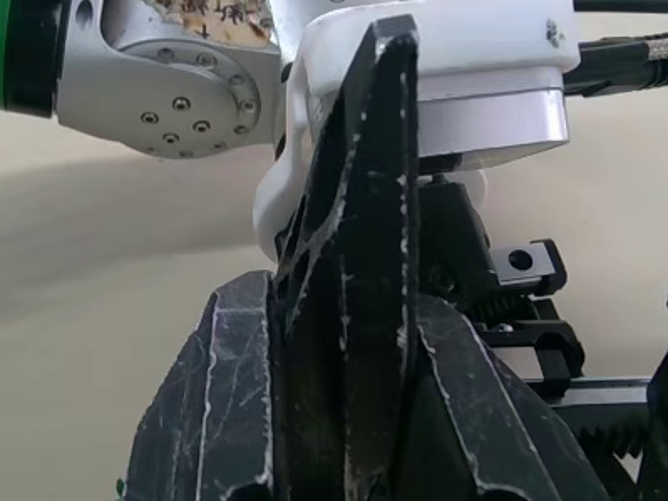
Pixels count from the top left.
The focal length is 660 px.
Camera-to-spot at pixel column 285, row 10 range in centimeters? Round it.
20 cm

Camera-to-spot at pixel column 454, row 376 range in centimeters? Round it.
7 cm

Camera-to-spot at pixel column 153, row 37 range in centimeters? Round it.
19 cm

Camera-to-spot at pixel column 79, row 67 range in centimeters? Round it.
19 cm

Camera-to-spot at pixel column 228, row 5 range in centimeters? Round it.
20 cm

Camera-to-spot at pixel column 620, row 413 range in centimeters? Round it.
11 cm

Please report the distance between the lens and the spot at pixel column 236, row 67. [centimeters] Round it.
20 cm

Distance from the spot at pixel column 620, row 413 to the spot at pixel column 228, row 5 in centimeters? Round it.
16 cm

